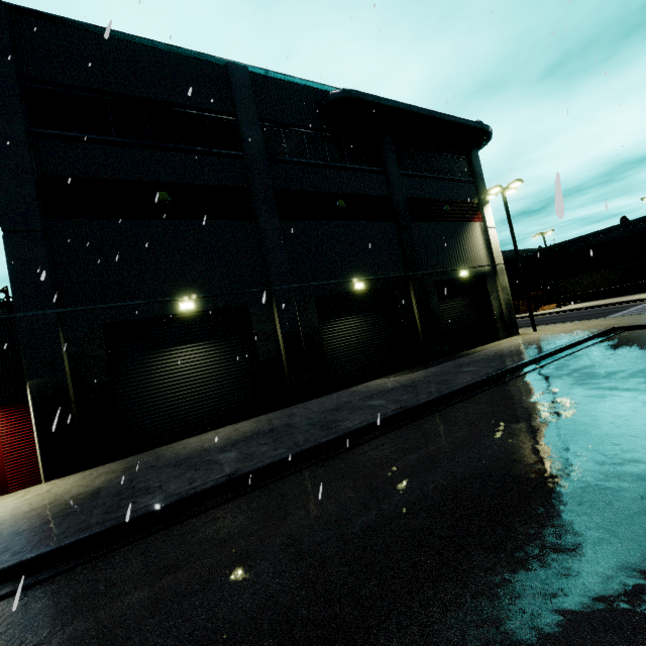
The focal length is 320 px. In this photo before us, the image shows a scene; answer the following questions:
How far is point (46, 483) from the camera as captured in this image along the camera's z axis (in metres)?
9.09

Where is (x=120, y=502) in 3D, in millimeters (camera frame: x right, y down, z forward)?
(-4183, 3703, 6676)

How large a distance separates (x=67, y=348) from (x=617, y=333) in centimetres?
2314

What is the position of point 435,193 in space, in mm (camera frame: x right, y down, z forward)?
(6887, -7937, 19766)

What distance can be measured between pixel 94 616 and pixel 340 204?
15.6m

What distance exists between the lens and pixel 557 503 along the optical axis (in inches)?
169

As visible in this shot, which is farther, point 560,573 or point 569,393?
point 569,393

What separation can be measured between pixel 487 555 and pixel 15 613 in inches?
240

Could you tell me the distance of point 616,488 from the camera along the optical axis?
436 cm

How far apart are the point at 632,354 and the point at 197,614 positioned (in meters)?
14.6

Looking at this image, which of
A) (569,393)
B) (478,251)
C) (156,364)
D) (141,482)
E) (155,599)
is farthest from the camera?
(478,251)

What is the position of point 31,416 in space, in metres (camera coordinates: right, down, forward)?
(-8.40, 2.69, 9.31)

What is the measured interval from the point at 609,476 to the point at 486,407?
13.9 ft

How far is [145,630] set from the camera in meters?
3.57

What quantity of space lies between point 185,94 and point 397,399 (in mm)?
14349

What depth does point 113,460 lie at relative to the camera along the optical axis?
10.2m

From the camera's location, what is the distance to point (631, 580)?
299 centimetres

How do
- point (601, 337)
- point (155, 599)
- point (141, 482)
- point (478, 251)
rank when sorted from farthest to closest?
point (478, 251) > point (601, 337) > point (141, 482) > point (155, 599)

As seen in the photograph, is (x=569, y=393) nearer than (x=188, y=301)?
Yes

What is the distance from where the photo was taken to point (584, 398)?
315 inches

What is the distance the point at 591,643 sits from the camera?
2543 millimetres

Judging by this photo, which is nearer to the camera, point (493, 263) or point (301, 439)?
point (301, 439)

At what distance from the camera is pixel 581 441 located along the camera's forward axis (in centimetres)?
583
